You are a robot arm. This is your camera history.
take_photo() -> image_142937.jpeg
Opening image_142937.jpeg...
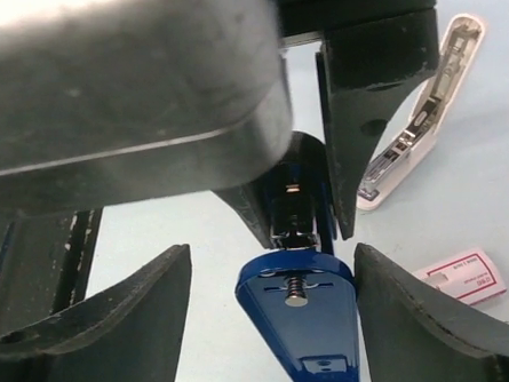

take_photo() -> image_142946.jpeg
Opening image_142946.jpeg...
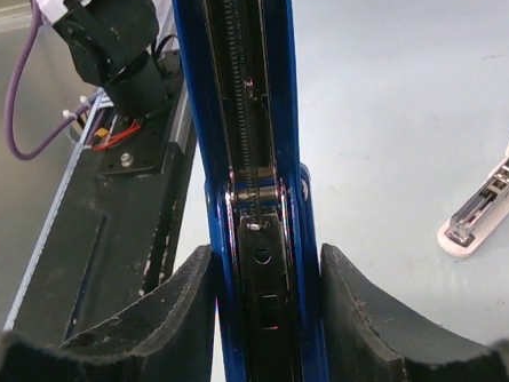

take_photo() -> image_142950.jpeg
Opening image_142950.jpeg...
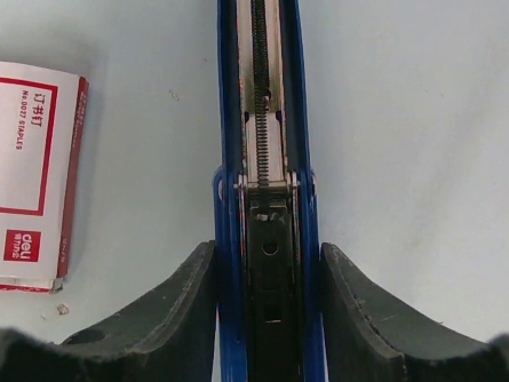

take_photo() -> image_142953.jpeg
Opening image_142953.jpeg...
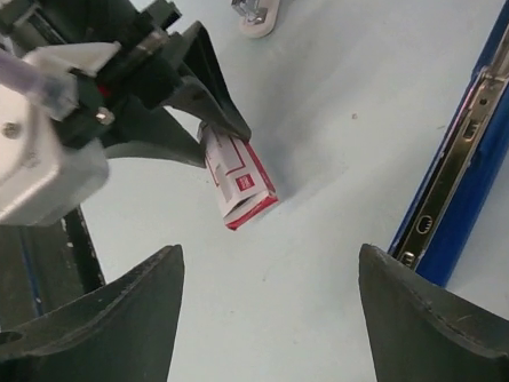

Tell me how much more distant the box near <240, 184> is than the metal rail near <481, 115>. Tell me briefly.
My estimate is 6.2 centimetres.
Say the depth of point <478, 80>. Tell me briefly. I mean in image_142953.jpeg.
It's roughly 23.1 centimetres from the lens.
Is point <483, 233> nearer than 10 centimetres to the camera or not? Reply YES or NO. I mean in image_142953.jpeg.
NO
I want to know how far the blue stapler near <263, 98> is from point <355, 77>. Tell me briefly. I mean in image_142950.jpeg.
~5.4 centimetres
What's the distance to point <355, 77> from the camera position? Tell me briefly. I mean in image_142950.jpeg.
Estimated at 16.8 centimetres.
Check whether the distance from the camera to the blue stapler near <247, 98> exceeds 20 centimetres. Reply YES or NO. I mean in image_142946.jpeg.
NO
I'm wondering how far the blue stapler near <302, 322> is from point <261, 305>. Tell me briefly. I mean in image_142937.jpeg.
I get 2.0 centimetres.
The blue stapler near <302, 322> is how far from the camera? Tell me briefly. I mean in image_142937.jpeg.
Roughly 16.4 centimetres.
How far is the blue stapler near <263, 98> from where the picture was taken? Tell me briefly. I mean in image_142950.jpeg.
Roughly 13.0 centimetres.
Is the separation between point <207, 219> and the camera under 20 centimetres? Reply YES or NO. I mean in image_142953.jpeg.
NO
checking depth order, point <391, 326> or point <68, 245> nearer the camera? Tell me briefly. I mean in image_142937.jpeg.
Going with point <391, 326>.
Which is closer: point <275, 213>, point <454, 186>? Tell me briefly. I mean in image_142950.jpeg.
Going with point <275, 213>.
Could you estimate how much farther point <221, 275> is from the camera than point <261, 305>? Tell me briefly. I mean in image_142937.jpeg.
Just about 20.7 centimetres.
